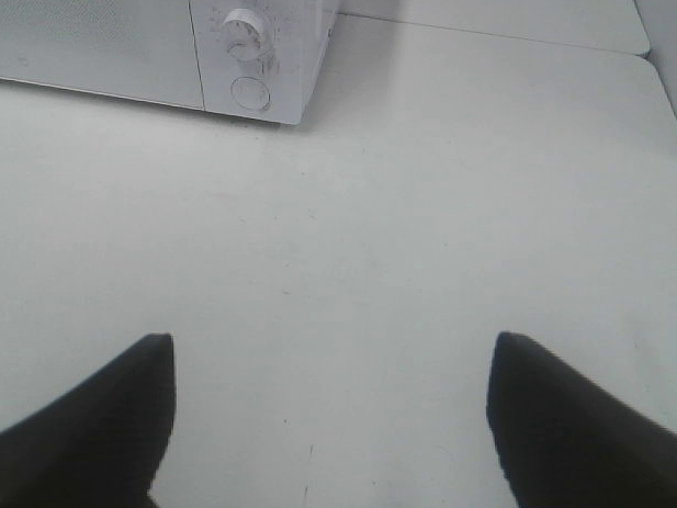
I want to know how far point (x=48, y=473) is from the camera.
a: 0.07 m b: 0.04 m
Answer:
a
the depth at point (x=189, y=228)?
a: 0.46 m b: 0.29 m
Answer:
a
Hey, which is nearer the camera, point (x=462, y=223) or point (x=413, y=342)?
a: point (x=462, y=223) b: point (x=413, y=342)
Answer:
b
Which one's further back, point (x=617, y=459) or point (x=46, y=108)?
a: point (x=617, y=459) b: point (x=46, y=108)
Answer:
b
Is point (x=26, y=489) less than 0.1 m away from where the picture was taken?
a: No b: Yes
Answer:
b
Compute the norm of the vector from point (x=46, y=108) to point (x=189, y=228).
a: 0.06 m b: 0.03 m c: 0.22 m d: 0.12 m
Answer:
c
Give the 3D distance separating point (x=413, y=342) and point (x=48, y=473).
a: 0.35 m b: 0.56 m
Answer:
a
